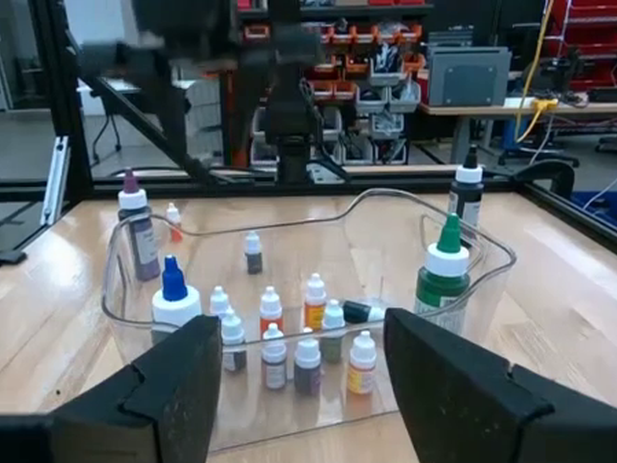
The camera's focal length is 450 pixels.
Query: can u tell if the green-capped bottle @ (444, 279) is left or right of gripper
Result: right
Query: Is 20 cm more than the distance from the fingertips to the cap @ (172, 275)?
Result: Yep
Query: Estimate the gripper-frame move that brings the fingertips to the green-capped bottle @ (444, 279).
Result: Right 10.9 cm, down 6.7 cm and forward 17.3 cm
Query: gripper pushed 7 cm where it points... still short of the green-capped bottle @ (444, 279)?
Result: Yep
